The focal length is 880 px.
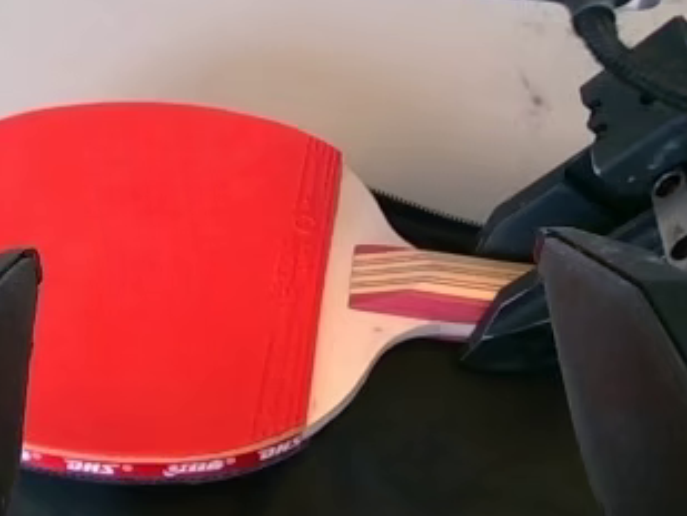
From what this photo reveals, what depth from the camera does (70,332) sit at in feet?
0.76

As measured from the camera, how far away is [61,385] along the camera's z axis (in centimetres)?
22.0

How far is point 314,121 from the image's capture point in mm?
362

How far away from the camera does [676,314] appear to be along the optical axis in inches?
3.92

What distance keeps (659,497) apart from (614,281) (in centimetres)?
2.6

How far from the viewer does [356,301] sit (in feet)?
0.85

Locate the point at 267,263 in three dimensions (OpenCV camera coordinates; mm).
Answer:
(-22, 2, 255)

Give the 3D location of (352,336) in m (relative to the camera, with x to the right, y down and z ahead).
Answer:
(0.002, 0.022, 0.252)

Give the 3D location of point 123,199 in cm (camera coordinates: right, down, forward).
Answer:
(-6.7, -1.8, 25.9)

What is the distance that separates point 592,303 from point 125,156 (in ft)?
0.62

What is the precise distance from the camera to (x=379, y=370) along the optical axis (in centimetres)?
27.3

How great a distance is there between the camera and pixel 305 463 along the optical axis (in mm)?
252

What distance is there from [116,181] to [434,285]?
0.332 ft

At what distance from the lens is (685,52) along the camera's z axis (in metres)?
0.23

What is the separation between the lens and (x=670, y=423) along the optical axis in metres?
0.09
